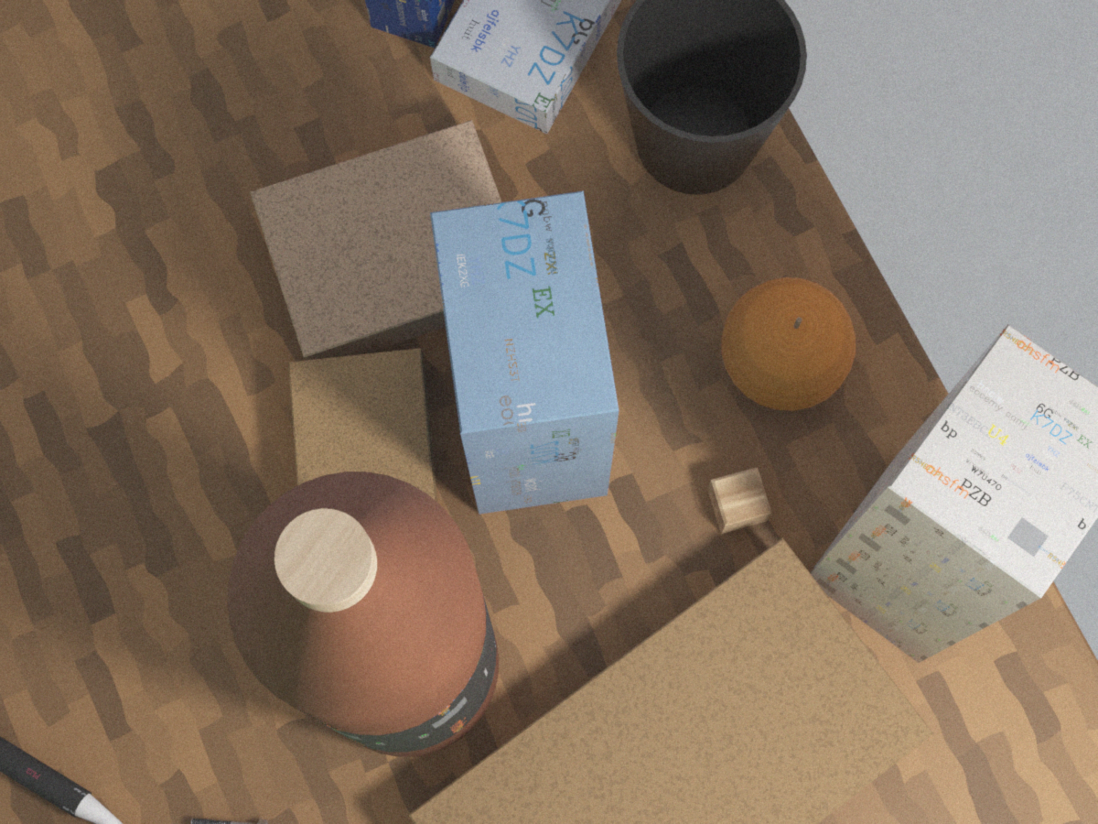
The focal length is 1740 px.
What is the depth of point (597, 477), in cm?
81.2
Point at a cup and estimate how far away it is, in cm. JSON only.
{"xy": [707, 84], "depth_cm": 90.5}
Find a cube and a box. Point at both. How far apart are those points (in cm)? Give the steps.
Cube: at (738, 500), depth ~ 83.3 cm
Box: at (527, 350), depth ~ 70.0 cm
Difference across the image ~ 12.0 cm
Depth difference = 83.3 - 70.0 = 13.3 cm
Straight-line distance = sqrt(difference across the image**2 + depth difference**2) = sqrt(12.0**2 + 13.3**2) = 17.9 cm
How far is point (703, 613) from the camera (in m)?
0.805
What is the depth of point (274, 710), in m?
0.833
